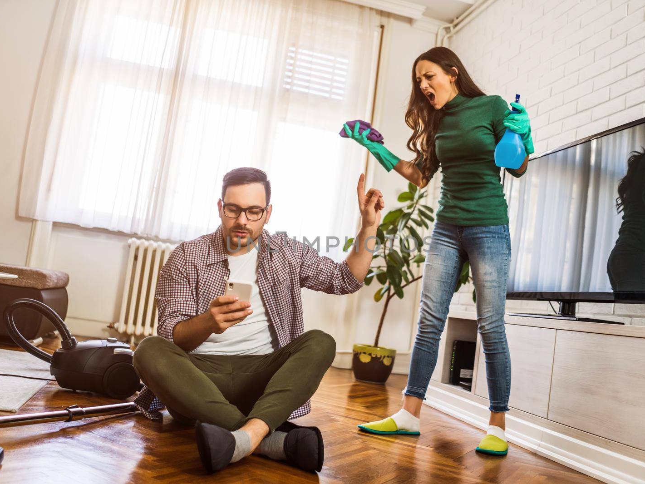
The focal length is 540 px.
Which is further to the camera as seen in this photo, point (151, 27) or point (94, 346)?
point (151, 27)

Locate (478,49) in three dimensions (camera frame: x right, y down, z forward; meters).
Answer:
(1.10, -1.35, 3.79)

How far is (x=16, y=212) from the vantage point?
11.7 feet

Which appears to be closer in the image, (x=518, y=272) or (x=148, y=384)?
(x=148, y=384)

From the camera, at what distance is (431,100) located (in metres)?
1.92

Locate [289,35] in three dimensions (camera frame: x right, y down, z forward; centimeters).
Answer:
(-23, -148, 390)

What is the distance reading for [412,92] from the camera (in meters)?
1.99

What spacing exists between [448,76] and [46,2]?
10.3 ft

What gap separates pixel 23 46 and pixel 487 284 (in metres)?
3.48

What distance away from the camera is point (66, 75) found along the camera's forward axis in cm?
362

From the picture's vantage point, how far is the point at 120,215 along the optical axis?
3602 millimetres

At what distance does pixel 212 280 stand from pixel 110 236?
2379 millimetres

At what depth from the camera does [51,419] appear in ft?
4.76

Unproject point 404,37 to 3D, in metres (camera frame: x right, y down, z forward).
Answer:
(0.63, -1.58, 4.18)

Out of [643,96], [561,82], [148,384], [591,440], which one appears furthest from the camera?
[561,82]

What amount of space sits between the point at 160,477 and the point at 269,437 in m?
0.29

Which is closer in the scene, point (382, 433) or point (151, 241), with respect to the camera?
point (382, 433)

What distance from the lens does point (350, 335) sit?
152 inches

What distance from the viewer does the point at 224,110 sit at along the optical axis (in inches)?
149

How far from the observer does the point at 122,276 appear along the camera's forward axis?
143 inches

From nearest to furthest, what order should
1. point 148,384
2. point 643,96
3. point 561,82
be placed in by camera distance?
point 148,384, point 643,96, point 561,82

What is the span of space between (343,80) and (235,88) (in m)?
0.80

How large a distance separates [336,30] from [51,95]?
6.65 feet
